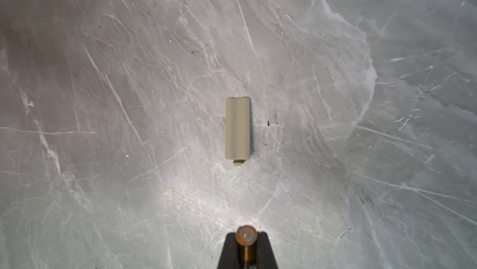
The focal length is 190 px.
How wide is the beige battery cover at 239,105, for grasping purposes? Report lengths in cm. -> 2.4 centimetres.
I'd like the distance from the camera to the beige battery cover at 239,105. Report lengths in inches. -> 7.2 inches.
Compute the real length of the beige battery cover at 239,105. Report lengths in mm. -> 60 millimetres.
